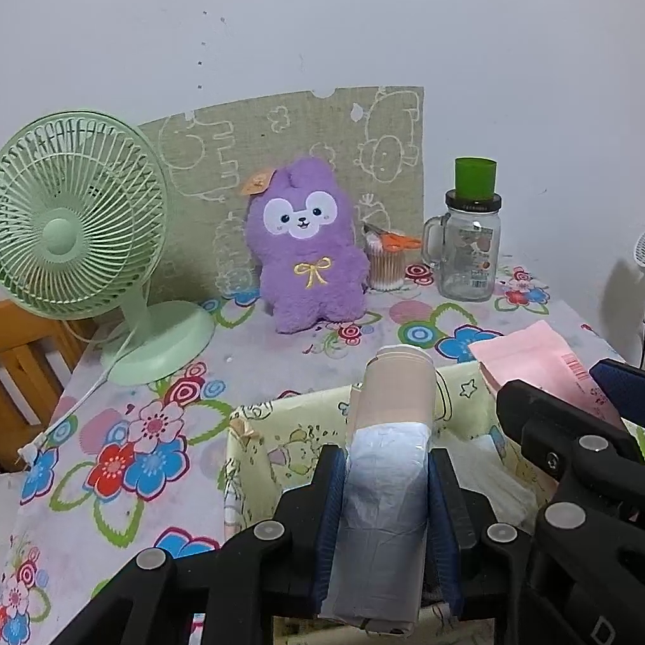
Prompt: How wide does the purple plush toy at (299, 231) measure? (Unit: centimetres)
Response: roughly 12.2 cm

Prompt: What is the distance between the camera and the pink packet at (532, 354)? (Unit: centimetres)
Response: 13.9 cm, roughly.

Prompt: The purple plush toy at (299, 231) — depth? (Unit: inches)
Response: Estimated at 17.4 in.

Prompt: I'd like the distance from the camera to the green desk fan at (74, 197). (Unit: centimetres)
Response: 24.1 cm.

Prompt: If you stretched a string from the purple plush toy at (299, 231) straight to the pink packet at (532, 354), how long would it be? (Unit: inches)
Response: About 14.6 in, straight-line.

